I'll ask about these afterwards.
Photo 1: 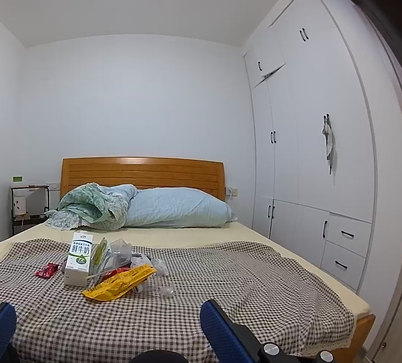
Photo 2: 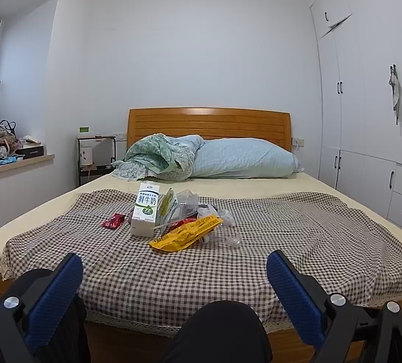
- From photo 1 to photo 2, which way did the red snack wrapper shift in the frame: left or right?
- Right.
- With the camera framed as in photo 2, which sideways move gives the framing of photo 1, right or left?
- Right.
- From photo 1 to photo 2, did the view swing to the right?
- No.
